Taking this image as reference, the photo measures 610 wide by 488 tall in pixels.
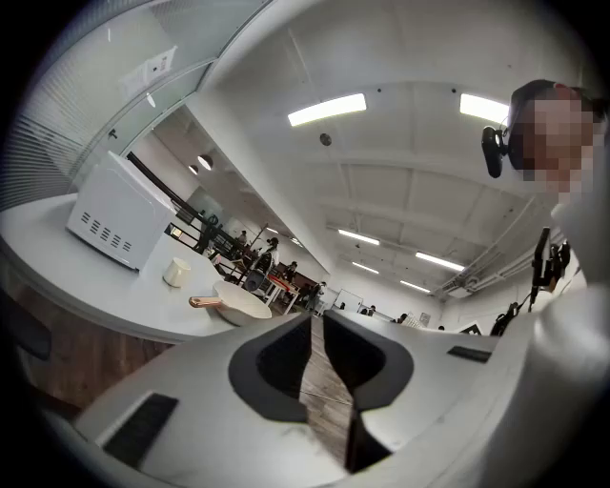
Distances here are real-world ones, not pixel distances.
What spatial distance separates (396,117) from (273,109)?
236.5 cm

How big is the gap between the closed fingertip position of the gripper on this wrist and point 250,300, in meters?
0.77

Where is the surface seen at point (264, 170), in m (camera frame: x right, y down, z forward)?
(-1.117, -1.522, 2.909)

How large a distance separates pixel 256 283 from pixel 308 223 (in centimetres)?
258.7

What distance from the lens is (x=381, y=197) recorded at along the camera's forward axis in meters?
3.23

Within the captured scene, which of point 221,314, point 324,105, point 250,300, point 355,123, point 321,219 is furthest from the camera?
point 321,219

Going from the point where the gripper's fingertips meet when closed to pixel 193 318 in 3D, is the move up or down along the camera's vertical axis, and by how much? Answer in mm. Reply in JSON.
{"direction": "down", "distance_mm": 206}

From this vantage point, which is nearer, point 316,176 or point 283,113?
point 283,113

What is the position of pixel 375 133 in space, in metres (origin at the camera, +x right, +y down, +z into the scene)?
(1.069, -1.872, 2.118)

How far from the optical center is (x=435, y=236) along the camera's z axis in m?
3.16

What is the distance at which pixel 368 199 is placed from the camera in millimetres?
3516

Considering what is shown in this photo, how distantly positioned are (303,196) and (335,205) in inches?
39.29

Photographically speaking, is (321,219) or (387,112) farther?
(321,219)

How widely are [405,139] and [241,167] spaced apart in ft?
9.99

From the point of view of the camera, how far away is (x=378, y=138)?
7.065ft

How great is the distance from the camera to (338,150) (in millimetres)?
2759

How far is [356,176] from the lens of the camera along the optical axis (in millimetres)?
3123

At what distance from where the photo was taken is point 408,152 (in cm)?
204.4

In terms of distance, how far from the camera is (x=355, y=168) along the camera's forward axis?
2956 mm

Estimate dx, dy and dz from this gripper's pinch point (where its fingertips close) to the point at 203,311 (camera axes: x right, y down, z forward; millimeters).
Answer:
(-420, 216, 310)

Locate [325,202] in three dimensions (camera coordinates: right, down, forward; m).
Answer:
(0.329, -1.131, 4.390)

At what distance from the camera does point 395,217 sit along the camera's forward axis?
334.9 centimetres

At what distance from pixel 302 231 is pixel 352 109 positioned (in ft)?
11.85

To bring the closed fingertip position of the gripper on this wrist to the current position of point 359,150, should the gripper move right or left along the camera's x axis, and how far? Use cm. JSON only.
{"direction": "right", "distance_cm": 88.2}

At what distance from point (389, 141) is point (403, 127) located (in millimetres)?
367

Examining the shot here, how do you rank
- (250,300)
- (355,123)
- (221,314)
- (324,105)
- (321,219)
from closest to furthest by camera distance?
(221,314) → (250,300) → (324,105) → (355,123) → (321,219)
